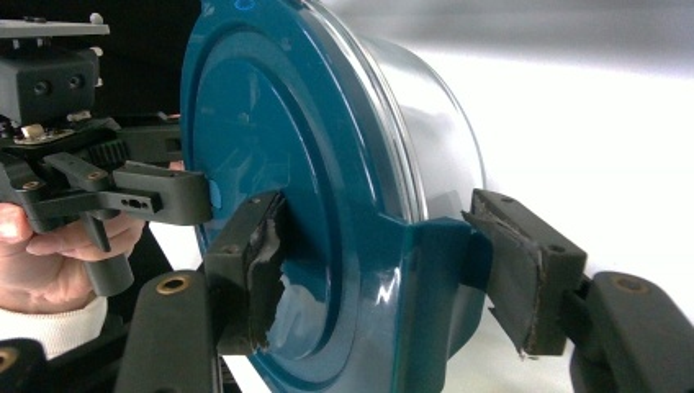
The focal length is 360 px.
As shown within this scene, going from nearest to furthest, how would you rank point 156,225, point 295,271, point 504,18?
point 295,271 < point 504,18 < point 156,225

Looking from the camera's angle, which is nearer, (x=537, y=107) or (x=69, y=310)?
(x=537, y=107)

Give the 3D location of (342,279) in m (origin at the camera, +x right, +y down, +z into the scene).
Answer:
(-0.001, 0.020, 0.085)

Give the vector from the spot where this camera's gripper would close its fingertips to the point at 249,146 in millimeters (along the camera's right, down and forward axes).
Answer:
(-40, -22, 1)

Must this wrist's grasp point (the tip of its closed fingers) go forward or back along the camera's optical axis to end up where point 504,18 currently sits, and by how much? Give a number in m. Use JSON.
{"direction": "forward", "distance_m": 0.039}

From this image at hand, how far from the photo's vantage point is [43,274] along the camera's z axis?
0.224 meters

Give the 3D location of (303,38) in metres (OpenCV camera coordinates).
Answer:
(-0.010, -0.036, 0.080)

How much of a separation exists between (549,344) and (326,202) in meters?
0.054

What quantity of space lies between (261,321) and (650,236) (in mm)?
117

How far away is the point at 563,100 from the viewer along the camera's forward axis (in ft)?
0.429

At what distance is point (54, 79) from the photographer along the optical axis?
18.8cm

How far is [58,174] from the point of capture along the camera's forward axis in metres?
0.170

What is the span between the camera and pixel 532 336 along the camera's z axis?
69 millimetres

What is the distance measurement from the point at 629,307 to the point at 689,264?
6.8 cm

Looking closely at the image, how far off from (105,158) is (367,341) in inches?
7.66

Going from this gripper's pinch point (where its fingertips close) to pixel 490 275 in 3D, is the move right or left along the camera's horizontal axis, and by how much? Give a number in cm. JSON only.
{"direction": "right", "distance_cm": 2.5}

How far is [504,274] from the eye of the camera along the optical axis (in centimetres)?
7.8

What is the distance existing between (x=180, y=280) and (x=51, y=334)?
27.3cm

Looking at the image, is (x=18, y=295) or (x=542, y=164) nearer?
(x=542, y=164)

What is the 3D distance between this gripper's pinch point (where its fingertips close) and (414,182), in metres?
0.035

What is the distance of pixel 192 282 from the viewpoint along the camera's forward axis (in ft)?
0.214

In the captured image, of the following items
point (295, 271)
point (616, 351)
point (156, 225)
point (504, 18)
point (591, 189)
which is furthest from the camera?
point (156, 225)

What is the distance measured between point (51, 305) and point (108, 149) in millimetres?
132

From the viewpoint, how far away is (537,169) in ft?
0.441

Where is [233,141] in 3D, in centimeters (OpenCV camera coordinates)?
(-4.1, -2.0, 12.8)

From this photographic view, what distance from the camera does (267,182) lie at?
106 mm

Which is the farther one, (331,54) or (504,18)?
(504,18)
